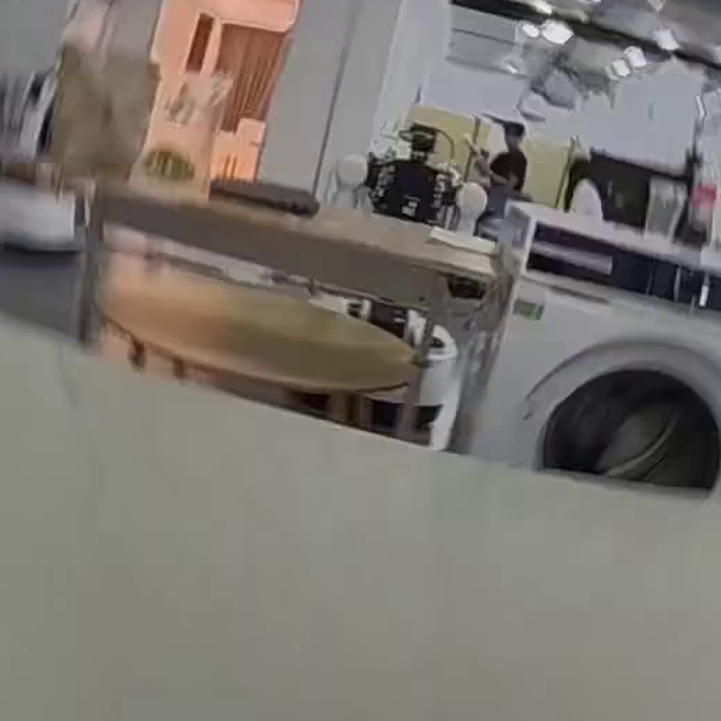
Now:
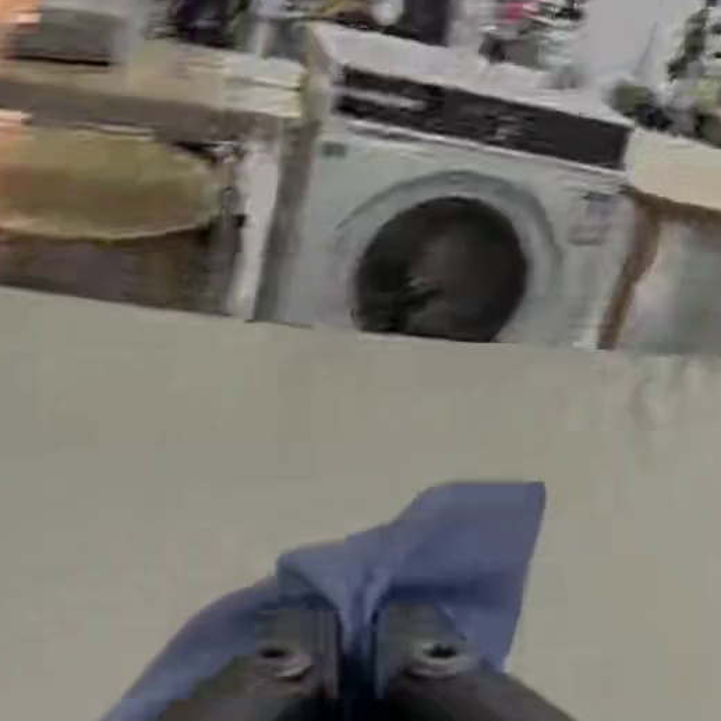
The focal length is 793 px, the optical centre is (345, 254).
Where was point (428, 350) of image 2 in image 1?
[608, 490]
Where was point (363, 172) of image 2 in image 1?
[556, 333]
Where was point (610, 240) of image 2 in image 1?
out of view
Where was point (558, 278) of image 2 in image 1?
out of view
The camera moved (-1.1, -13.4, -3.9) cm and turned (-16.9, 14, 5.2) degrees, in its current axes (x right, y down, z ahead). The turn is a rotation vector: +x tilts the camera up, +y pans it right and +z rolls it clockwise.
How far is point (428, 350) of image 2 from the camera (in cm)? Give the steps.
Match in image 1: (608, 490)
Lens distortion: too large to triangulate
Depth ≈ 101.0 cm
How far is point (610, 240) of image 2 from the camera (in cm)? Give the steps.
Match in image 1: out of view, so can't triangulate
Depth ≈ 149.9 cm
